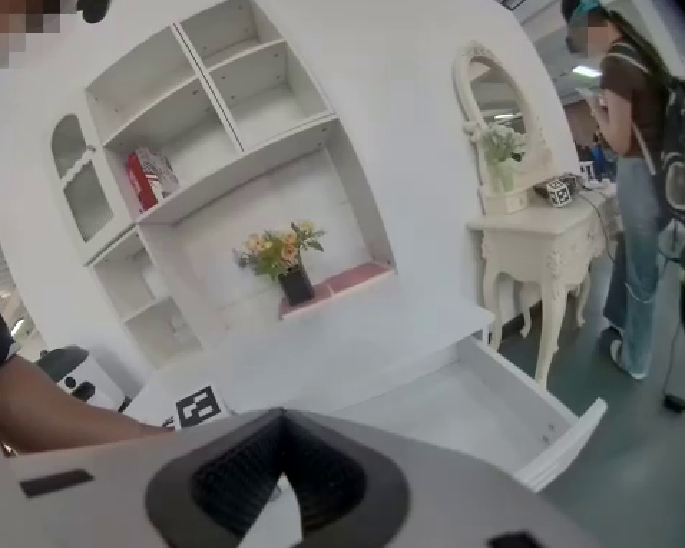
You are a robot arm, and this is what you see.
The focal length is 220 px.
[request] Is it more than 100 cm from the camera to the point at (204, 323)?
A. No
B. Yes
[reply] A
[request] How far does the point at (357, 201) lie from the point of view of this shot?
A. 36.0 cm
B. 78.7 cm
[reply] B
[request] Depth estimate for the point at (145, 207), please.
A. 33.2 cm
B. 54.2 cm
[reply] B
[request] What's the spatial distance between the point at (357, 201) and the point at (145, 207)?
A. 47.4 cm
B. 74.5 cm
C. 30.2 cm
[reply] B
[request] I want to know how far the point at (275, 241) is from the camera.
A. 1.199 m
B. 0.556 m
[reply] B
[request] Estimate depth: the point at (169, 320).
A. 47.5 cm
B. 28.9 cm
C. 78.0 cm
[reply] C
